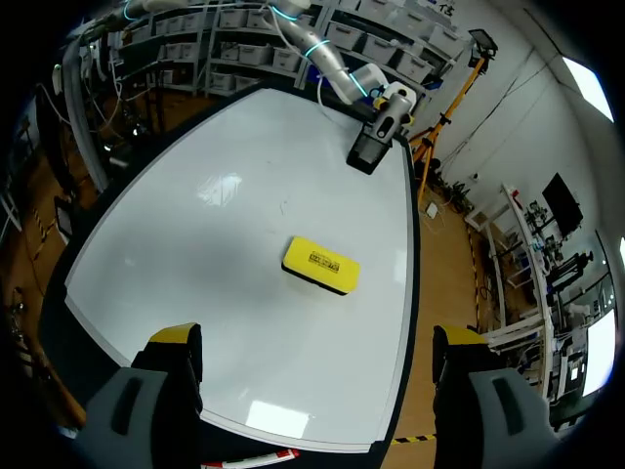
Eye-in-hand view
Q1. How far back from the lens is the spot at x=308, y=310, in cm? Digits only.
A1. 28

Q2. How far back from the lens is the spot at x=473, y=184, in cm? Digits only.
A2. 222

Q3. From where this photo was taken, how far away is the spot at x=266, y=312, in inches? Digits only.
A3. 10

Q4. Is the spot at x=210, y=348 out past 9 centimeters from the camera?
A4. Yes.

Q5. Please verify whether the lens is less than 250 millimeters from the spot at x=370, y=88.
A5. No.

